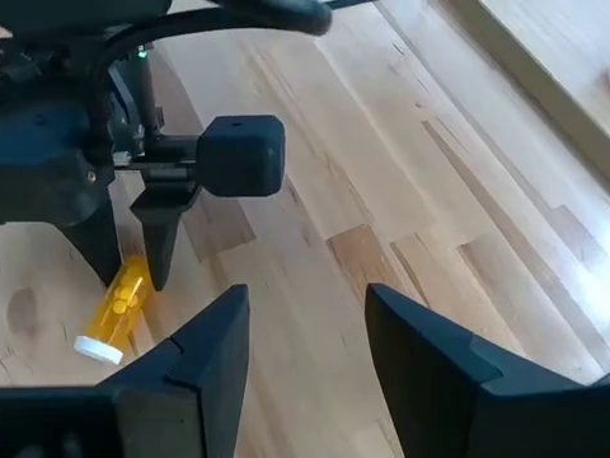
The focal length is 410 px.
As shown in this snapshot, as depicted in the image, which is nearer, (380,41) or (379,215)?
(379,215)

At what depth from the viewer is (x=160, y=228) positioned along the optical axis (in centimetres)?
22.3

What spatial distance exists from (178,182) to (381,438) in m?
0.187

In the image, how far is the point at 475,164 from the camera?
0.353 metres

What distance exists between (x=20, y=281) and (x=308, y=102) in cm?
25.4

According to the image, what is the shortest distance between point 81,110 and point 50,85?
0.064 feet

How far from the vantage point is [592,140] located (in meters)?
0.185

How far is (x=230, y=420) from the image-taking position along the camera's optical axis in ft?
0.258

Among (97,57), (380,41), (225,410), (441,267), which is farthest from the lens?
(380,41)

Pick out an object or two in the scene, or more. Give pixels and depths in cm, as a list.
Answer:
- bottle [121, 290]: 23.9 cm

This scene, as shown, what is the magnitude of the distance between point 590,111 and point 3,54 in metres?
0.250

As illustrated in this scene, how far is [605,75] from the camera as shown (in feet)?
0.645

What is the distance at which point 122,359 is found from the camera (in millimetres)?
236

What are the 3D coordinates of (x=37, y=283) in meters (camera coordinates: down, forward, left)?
(0.034, 0.246, 0.169)

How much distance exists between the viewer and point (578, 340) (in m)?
0.297

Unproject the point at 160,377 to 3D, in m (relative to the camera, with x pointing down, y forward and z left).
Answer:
(0.022, 0.059, 0.021)

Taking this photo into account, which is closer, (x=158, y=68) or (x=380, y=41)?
(x=158, y=68)

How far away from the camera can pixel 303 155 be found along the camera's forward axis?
32.7 centimetres
